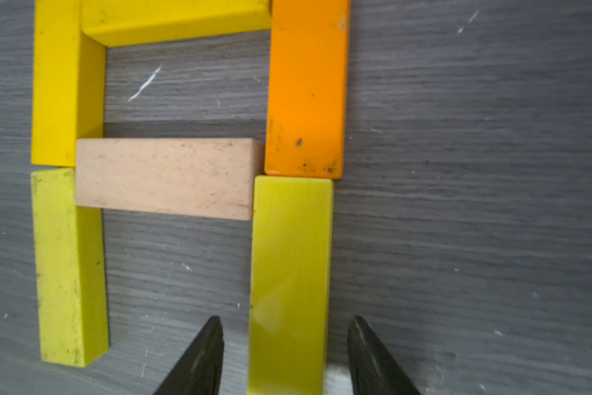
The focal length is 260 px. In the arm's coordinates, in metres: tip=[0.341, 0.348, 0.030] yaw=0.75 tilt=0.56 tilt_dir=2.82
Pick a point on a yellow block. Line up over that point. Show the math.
Yellow block: at (290, 252)
Where the gripper would land: (292, 328)
Error right in the image ≈ 0.001 m
Error up in the image ≈ 0.029 m
Image right, in the arm's axes = (cos(yaw), sin(yaw)) = (cos(0.75), sin(0.75)) = (0.732, 0.682)
Image up, in the arm's axes = (-sin(yaw), cos(yaw)) = (-0.682, 0.732)
Move = error right * image right + error up * image up = 0.001 * (0.732, 0.682) + 0.029 * (-0.682, 0.732) = (-0.019, 0.022) m
Goal = tip + move = (0.341, 0.348) + (-0.019, 0.022) = (0.322, 0.370) m
Distance to move = sqrt((-0.019)^2 + 0.022^2) = 0.029 m
Lined up to begin with (within 0.02 m)? 0.029 >= 0.02, so no
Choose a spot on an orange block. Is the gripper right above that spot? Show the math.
Orange block: at (307, 65)
Where the gripper would land: (292, 328)
Error right in the image ≈ 0.007 m
Error up in the image ≈ 0.089 m
Image right, in the arm's axes = (cos(yaw), sin(yaw)) = (cos(0.75), sin(0.75)) = (0.732, 0.682)
Image up, in the arm's axes = (-sin(yaw), cos(yaw)) = (-0.682, 0.732)
Move = error right * image right + error up * image up = 0.007 * (0.732, 0.682) + 0.089 * (-0.682, 0.732) = (-0.056, 0.070) m
Goal = tip + move = (0.341, 0.348) + (-0.056, 0.070) = (0.285, 0.418) m
Distance to move = sqrt((-0.056)^2 + 0.070^2) = 0.090 m
Lined up (within 0.02 m)? 0.090 >= 0.02, so no
